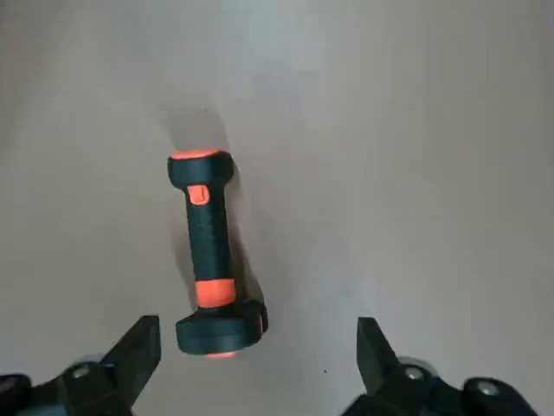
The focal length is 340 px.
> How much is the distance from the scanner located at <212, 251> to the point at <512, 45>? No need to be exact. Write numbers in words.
Three hundred twenty-two millimetres
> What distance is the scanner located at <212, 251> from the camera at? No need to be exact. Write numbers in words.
Two hundred sixty-nine millimetres
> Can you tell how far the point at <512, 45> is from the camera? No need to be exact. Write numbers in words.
Three hundred one millimetres
